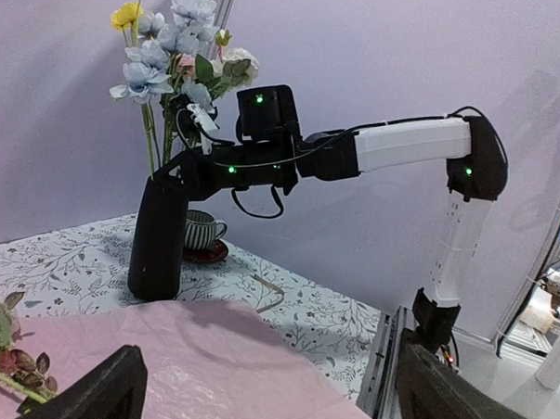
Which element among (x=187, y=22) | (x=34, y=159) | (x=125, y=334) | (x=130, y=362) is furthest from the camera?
(x=34, y=159)

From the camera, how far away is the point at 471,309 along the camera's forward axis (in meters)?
0.678

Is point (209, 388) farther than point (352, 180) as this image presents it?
No

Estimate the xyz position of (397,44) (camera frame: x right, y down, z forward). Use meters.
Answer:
(0.286, -0.396, 0.653)

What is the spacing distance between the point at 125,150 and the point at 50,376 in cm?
57.7

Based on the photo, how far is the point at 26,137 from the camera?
18.17 inches

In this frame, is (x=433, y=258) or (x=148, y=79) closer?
(x=148, y=79)

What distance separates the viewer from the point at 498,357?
594mm

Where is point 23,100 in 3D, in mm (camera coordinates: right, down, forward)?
(-474, -202, 427)

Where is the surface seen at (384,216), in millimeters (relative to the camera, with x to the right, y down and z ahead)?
(252, 17, 739)

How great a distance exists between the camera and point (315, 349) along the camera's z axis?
516 millimetres

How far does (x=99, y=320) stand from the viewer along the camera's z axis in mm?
414

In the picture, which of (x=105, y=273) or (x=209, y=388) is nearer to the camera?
(x=209, y=388)

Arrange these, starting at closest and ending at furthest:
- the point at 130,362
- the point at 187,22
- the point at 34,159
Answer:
the point at 130,362, the point at 187,22, the point at 34,159

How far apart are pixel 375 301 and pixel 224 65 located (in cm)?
66.0

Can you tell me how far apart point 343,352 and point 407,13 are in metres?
0.768

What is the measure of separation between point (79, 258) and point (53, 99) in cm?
32.4

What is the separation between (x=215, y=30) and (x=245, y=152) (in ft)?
0.621

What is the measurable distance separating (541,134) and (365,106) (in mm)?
446

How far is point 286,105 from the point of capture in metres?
0.375

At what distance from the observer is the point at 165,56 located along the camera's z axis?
1.231ft

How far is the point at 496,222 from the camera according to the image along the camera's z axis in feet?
2.064

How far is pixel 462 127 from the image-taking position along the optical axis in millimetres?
381
